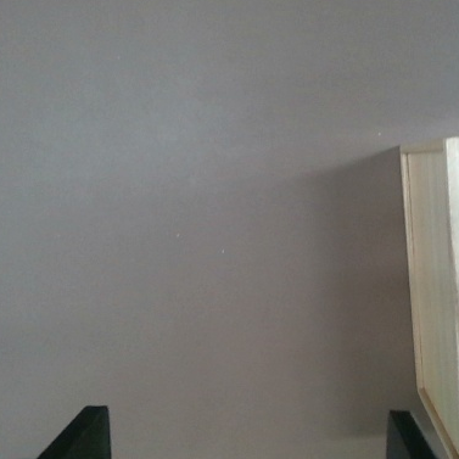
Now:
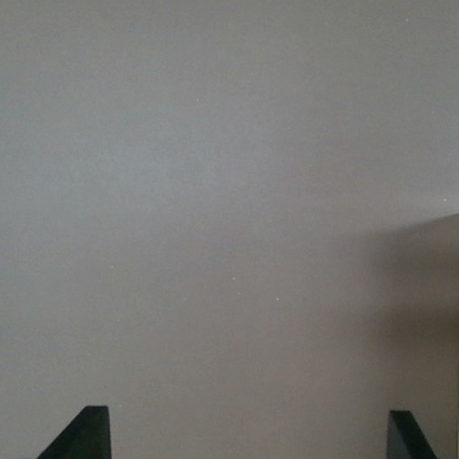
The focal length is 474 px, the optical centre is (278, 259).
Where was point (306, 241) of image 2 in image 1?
[244, 191]
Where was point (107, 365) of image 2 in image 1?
[69, 332]
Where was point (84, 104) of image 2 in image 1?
[7, 73]
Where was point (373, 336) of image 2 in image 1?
[321, 279]
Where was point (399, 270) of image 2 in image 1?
[341, 211]
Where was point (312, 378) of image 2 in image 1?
[266, 325]
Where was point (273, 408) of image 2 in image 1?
[232, 358]
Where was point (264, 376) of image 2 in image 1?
[220, 328]
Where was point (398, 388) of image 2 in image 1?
[352, 328]
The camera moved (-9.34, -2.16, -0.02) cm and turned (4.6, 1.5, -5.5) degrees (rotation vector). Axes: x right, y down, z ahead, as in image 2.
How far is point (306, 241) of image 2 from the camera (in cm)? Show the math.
Same point in image 1: (244, 191)
Lens distortion: small
With the camera's turn undone = (244, 191) rotated by (-4.6, -1.5, 5.5) degrees = (237, 226)
Disparity in x = 237 - 306 = -69 px
Pixels from centre = 237 - 278 = -41 px
Depth = (focal length * move right - pixels from centre * move ahead) / disparity = (474 * (-9.34) - (-41) * (-0.02)) / (-69) = (-4427.16 - 0.82) / (-69) = -4427.98 / (-69) = 64.2 cm
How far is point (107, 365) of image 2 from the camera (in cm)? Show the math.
Same point in image 1: (69, 332)
Lens distortion: small
With the camera's turn undone = (69, 332) rotated by (-4.6, -1.5, 5.5) degrees = (43, 351)
Disparity in x = 43 - 107 = -64 px
Pixels from centre = 43 - 278 = -235 px
Depth = (focal length * move right - pixels from centre * move ahead) / disparity = (474 * (-9.34) - (-235) * (-0.02)) / (-64) = (-4427.16 - 4.7) / (-64) = -4431.86 / (-64) = 69.2 cm
